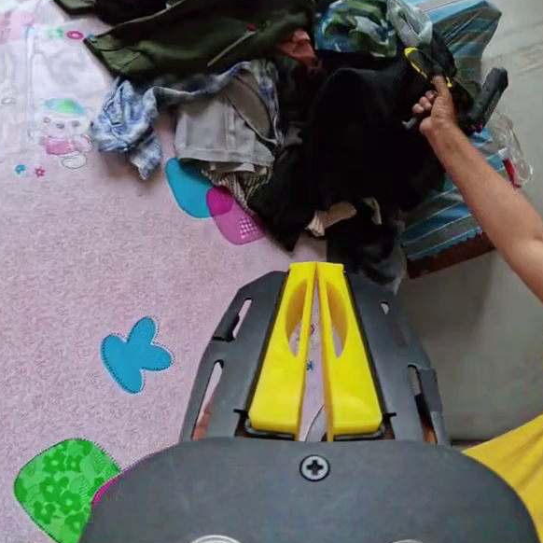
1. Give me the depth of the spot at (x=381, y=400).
Estimated at 2.5 inches.
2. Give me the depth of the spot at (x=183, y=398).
Estimated at 11.8 inches.
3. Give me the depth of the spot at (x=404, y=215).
Estimated at 40.3 inches.
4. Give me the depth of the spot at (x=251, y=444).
Estimated at 2.1 inches.
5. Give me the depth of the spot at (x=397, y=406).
Estimated at 2.4 inches.
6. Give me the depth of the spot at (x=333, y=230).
Estimated at 27.3 inches.
